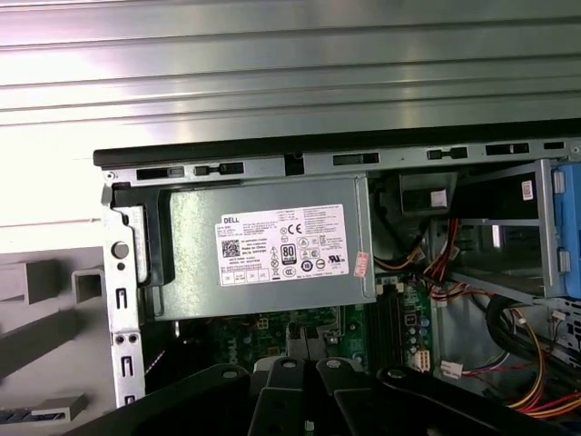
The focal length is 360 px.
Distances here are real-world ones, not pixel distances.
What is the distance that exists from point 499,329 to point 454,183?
7.48 inches

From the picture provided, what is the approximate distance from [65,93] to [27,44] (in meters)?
0.06

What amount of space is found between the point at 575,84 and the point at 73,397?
24.06 inches

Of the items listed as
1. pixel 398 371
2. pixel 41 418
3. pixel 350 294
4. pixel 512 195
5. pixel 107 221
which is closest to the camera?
pixel 398 371

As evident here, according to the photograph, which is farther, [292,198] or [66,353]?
[66,353]

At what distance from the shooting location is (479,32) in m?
0.38

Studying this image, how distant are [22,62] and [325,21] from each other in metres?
0.31

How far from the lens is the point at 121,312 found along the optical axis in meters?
0.20

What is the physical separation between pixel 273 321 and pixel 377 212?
6.01 inches

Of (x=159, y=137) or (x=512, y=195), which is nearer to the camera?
(x=512, y=195)

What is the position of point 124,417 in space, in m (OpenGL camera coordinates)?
(-0.037, -0.044, -0.081)

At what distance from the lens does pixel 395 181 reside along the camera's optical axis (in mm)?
225

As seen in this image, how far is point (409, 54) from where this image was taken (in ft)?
1.23

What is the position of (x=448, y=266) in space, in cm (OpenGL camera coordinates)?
(15.5, -4.0, -34.6)

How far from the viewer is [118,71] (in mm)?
367

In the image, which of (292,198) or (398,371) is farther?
(292,198)

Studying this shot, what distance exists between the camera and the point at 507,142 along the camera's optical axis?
8.37 inches

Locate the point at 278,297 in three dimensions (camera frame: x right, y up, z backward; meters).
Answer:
(-0.006, -0.044, -0.218)

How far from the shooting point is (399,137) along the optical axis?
20.9 centimetres

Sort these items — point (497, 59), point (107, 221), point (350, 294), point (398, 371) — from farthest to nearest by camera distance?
point (497, 59) > point (350, 294) > point (107, 221) > point (398, 371)

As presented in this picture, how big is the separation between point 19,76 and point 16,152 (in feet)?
0.25

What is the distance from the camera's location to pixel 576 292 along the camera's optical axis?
21.4cm

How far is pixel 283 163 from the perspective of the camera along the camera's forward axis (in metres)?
0.21
